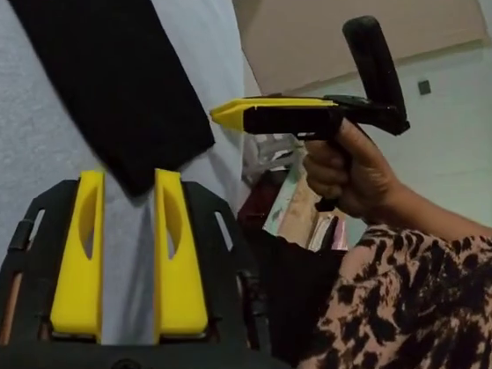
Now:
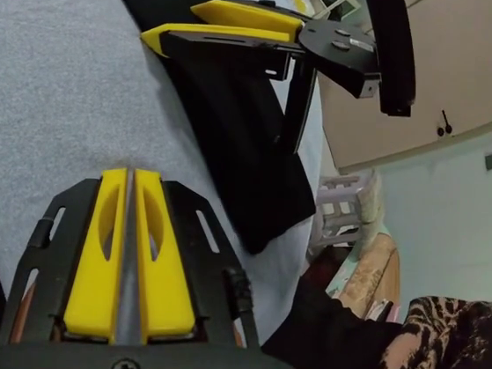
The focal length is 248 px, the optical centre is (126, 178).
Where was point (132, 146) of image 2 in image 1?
[35, 103]
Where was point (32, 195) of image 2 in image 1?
out of view
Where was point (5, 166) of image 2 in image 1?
out of view
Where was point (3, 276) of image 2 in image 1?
out of view
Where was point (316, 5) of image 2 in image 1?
out of view
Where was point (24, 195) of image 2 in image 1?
out of view
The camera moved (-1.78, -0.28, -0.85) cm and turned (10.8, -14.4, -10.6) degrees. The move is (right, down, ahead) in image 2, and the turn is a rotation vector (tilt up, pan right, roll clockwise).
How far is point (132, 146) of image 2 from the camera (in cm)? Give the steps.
In image 1: (35, 103)
Lens distortion: too large to triangulate
Depth by eye ≈ 19.4 cm
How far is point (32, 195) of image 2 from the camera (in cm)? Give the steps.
In image 1: out of view, so can't triangulate
Depth by eye ≈ 16.4 cm
